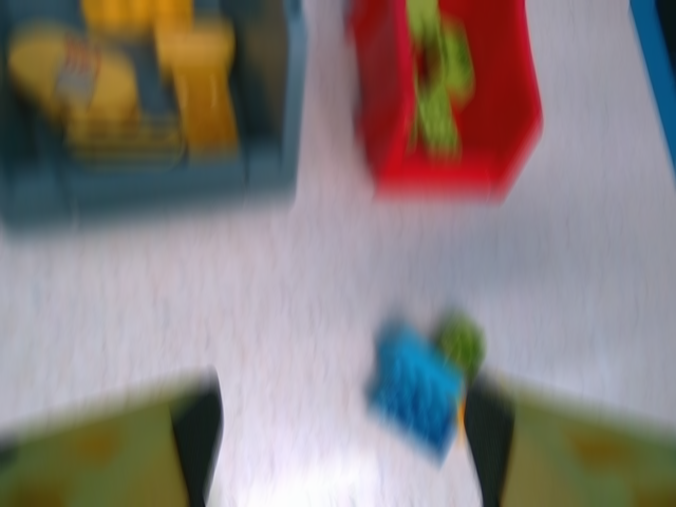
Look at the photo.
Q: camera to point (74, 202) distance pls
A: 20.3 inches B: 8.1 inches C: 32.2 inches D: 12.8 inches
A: B
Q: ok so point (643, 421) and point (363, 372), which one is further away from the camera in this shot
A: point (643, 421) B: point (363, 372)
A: A
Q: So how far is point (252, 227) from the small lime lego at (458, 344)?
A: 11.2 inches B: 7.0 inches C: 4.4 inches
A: B
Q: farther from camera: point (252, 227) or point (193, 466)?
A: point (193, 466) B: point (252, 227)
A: B
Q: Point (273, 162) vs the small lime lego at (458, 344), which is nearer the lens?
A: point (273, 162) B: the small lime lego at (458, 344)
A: A
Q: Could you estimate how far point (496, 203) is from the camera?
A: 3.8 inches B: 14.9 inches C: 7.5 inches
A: B
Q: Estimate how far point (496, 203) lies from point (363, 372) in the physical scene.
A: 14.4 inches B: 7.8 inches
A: B
